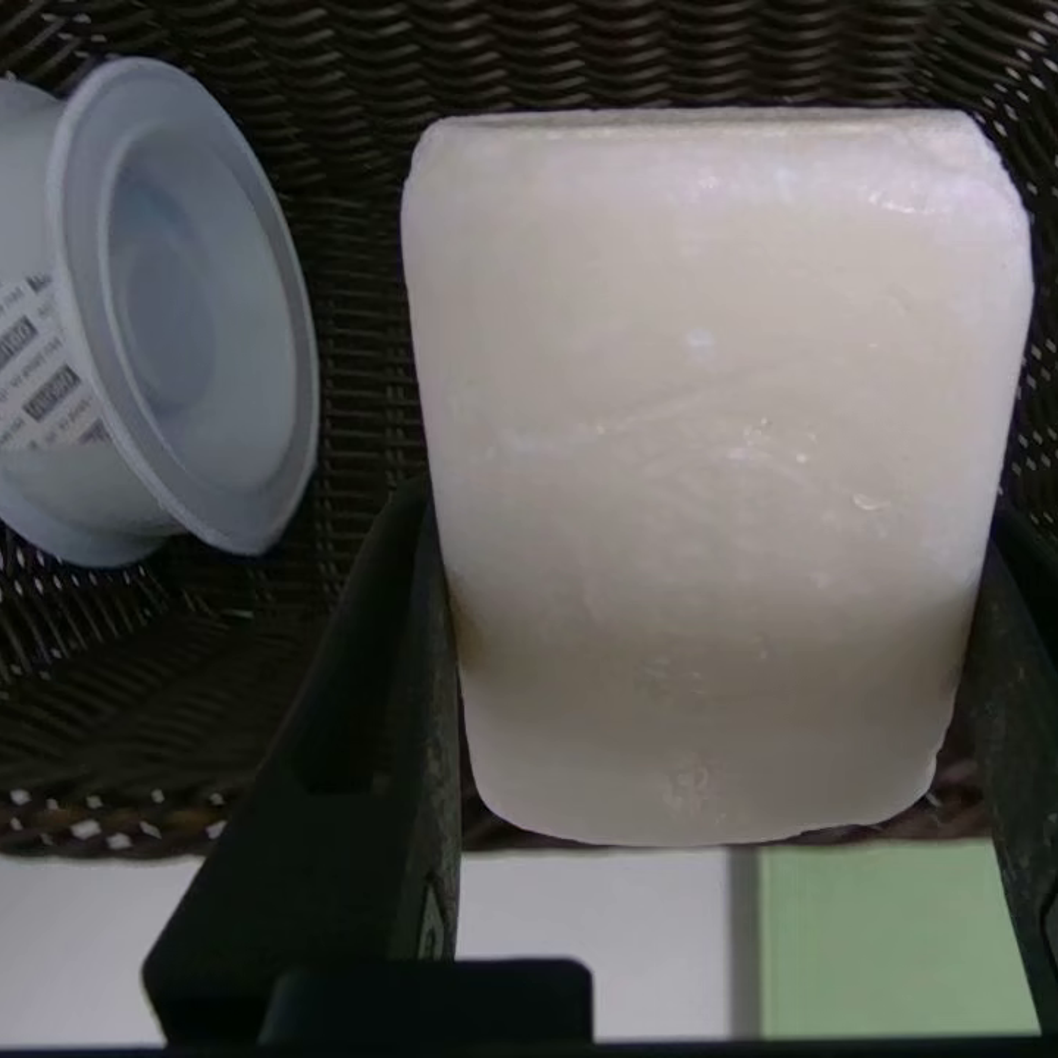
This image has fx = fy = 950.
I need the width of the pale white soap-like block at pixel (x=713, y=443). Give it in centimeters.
6.5 cm.

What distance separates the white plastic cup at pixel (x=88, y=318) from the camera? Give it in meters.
0.170 m.

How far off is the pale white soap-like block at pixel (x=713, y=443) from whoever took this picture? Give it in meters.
0.103 m.

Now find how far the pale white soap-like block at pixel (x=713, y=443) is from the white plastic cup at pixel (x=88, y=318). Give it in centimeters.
13.0 cm.

